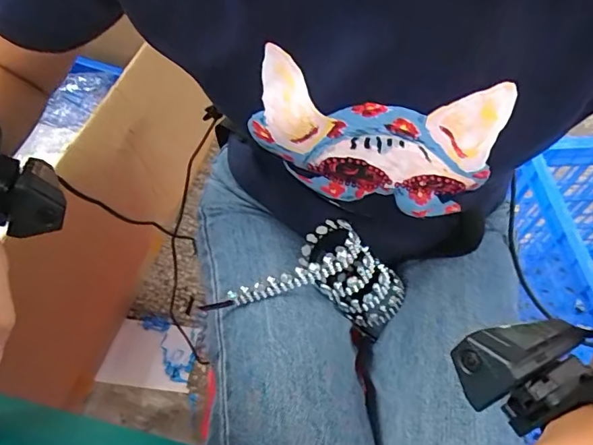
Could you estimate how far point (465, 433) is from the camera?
32.2 centimetres

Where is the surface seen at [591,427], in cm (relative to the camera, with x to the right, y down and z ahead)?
(10.7, 7.4, 17.3)

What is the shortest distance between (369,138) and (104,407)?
0.77 metres

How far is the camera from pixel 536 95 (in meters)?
0.23

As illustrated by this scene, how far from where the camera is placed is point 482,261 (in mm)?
440

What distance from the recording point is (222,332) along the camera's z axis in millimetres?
394

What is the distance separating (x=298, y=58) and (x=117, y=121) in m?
0.50

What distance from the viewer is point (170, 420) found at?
0.87 meters

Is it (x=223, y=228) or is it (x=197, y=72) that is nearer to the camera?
(x=197, y=72)

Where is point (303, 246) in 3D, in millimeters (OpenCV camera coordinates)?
(6, 21, 423)

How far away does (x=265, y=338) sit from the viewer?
0.36 metres

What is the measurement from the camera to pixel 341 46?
25.0 centimetres

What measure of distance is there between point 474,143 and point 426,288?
183 millimetres

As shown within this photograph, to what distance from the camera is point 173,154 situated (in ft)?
2.57

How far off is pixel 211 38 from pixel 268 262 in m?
0.20

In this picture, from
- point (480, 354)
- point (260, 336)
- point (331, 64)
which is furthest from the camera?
point (260, 336)

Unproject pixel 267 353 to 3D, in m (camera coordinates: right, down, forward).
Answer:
(-0.022, 0.097, 0.352)

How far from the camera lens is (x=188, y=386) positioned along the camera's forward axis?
91.1 centimetres

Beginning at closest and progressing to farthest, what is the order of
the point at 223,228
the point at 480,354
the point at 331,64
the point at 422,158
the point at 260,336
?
the point at 480,354, the point at 331,64, the point at 422,158, the point at 260,336, the point at 223,228

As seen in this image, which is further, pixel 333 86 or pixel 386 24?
pixel 333 86

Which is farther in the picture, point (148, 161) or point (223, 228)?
point (148, 161)

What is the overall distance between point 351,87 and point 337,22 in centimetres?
3.6

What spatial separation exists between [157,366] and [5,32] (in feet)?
2.43
